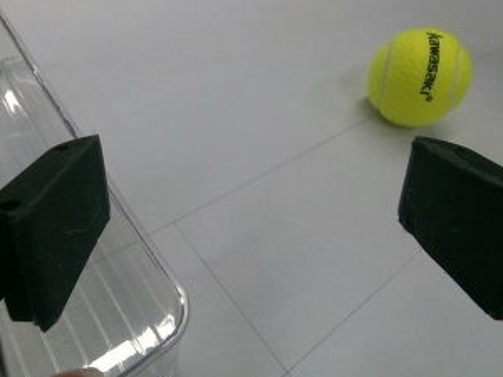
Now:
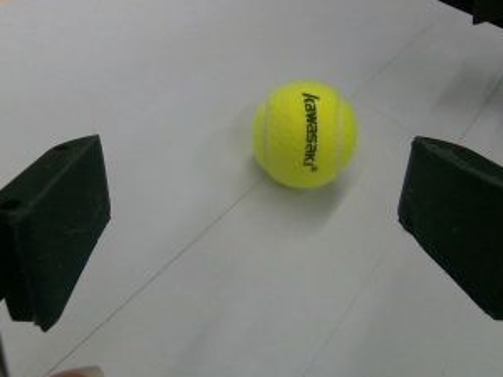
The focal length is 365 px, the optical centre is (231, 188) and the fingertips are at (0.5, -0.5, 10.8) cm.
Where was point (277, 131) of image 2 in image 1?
[400, 61]
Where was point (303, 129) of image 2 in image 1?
[425, 60]
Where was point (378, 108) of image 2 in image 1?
[479, 85]
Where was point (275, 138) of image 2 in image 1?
[397, 67]
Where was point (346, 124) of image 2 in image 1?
[464, 63]
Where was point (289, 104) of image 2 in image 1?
[414, 39]
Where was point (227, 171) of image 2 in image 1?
[338, 107]
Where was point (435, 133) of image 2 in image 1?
out of view
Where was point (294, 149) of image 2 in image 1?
[415, 77]
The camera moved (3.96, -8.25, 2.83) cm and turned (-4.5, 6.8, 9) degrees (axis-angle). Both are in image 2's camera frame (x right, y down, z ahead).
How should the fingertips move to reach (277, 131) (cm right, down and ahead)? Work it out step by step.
Same point in image 1: (400, 61)
Lens distortion: small
Corrected for the turn = (400, 61) rotated by (4.5, -6.8, -9) degrees = (331, 13)
Disparity in y = 13 − 131 = -118 px
Pixels from centre = 13 − 188 = -175 px
Depth = (focal length × move down − pixels from centre × move ahead) / disparity = (365 × (-8.25) − (-175) × 2.83) / (-118) = (-3011.25 − (-495.25)) / (-118) = -2516 / (-118) = 21.3 cm
Right of the camera = (x − centre x) × depth / focal length = (277 − 231) × 21.3 / 365 = 2.7 cm
Down from the camera = (y − centre y) × depth / focal length = (131 − 188) × 21.3 / 365 = -3.3 cm
From the fingertips = (right, down, depth) − fingertips = (2.7, -3.3, 21.3) − (0.5, -0.5, 10.8) = (2.2, -2.8, 10.5) cm
Between the fingers? no
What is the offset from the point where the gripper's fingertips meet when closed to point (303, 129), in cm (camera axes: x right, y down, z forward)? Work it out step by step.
Same point in image 1: (425, 60)
Lens distortion: small
Corrected for the turn = (425, 60) rotated by (4.5, -6.8, -9) degrees = (354, 9)
Disparity in y = 9 − 129 = -120 px
Pixels from centre = 9 − 188 = -179 px
Depth = (focal length × move down − pixels from centre × move ahead) / disparity = (365 × (-8.25) − (-179) × 2.83) / (-120) = (-3011.25 − (-506.57)) / (-120) = -2504.68 / (-120) = 20.9 cm
Right of the camera = (x − centre x) × depth / focal length = (303 − 231) × 20.9 / 365 = 4.1 cm
Down from the camera = (y − centre y) × depth / focal length = (129 − 188) × 20.9 / 365 = -3.4 cm
From the fingertips = (right, down, depth) − fingertips = (4.1, -3.4, 20.9) − (0.5, -0.5, 10.8) = (3.6, -2.9, 10.1) cm
Between the fingers? no
